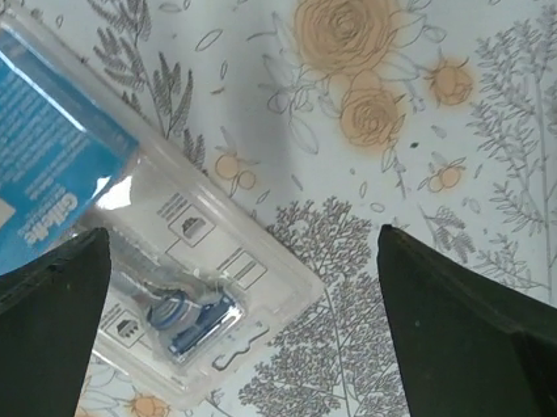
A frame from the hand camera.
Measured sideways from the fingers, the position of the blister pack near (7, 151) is 8.9 cm to the left.
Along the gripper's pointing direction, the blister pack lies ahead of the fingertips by 4.9 cm.
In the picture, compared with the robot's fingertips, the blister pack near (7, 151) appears higher.
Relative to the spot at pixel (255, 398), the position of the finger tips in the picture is higher.
